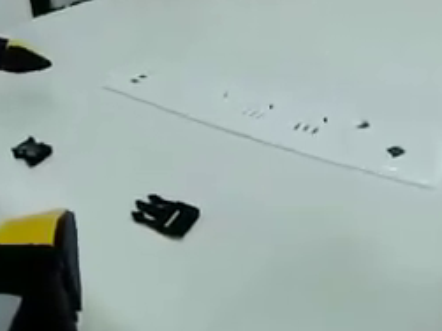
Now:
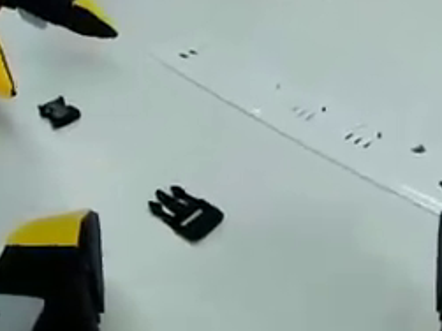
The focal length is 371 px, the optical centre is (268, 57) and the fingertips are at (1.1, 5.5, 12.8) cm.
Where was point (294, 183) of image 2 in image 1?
[256, 174]
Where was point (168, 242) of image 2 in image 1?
[151, 243]
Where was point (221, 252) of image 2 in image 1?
[201, 246]
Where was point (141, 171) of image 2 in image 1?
[116, 187]
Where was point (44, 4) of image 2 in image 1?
out of view
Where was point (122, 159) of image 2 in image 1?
[96, 181]
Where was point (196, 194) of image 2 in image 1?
[172, 198]
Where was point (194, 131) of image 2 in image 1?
[157, 145]
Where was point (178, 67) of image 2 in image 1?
[131, 92]
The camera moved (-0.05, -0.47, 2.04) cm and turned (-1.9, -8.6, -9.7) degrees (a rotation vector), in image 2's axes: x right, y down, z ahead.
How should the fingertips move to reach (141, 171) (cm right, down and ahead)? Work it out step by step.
Match in image 1: (116, 187)
Lens distortion: too large to triangulate
Depth by eye ≈ 17.6 cm
Right of the camera ≈ -6.5 cm
Down from the camera ≈ 5.8 cm
Offset = (right, down, depth) − fingertips = (-6.5, 5.8, 17.6) − (1.1, 5.5, 12.8) = (-7.6, 0.3, 4.8) cm
Is that point where the fingertips would close? no
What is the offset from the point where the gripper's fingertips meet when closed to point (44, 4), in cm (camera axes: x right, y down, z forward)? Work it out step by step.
Match in image 1: out of view, so can't triangulate
Depth by eye ≈ 26.9 cm
Right of the camera ≈ -18.8 cm
Down from the camera ≈ -4.5 cm
Offset = (right, down, depth) − fingertips = (-18.8, -4.5, 26.9) − (1.1, 5.5, 12.8) = (-19.9, -10.0, 14.1) cm
Is that point where the fingertips would close? no
